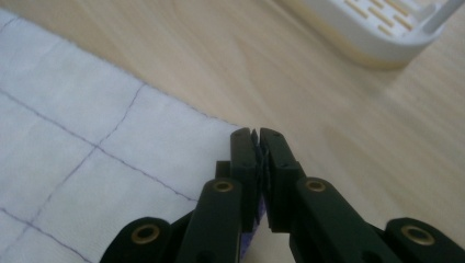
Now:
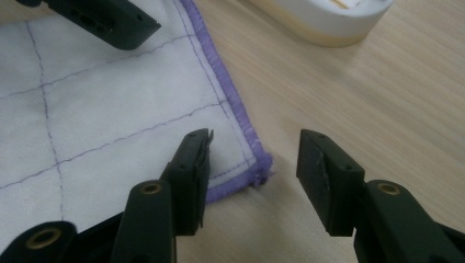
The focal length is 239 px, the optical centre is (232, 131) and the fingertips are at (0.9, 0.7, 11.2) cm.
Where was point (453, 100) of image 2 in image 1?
out of view
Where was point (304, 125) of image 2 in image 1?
[343, 135]
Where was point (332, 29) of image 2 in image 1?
[378, 53]
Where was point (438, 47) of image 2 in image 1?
out of view
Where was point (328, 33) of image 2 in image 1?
[373, 56]
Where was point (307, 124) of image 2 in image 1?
[346, 134]
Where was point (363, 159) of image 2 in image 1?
[393, 171]
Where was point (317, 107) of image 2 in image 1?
[356, 121]
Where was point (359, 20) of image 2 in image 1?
[404, 48]
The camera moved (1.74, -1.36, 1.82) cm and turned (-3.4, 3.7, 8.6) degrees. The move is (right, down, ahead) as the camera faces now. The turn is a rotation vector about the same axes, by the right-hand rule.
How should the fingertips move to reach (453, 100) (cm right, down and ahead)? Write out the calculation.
Match in image 1: out of view, so can't triangulate
Depth by eye ~ 14.2 cm
Right of the camera ~ 13.3 cm
Down from the camera ~ -1.9 cm
Offset = (right, down, depth) - fingertips = (13.3, -1.9, 14.2) - (0.9, 0.7, 11.2) = (12.4, -2.6, 3.0) cm
Between the fingers? no
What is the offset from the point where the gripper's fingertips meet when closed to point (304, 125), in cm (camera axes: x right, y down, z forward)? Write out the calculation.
Match in image 1: (343, 135)
Lens distortion: small
Corrected for the turn = (343, 135) rotated by (3.4, -3.7, -8.6) degrees = (323, 106)
Shift in x = 323 - 304 = 19 px
Pixels from centre = 323 - 232 = 91 px
Depth = (focal length * move right - pixels from centre * move ahead) / shift = (239 * 1.74 - 91 * 1.82) / 19 = (415.86 - 165.62) / 19 = 250.24 / 19 = 13.2 cm
Right of the camera = (x - centre x) * depth / focal length = (304 - 232) * 13.2 / 239 = 4.0 cm
Down from the camera = (y - centre y) * depth / focal length = (125 - 131) * 13.2 / 239 = -0.3 cm
Offset = (right, down, depth) - fingertips = (4.0, -0.3, 13.2) - (0.9, 0.7, 11.2) = (3.1, -1.0, 2.0) cm
Between the fingers? no
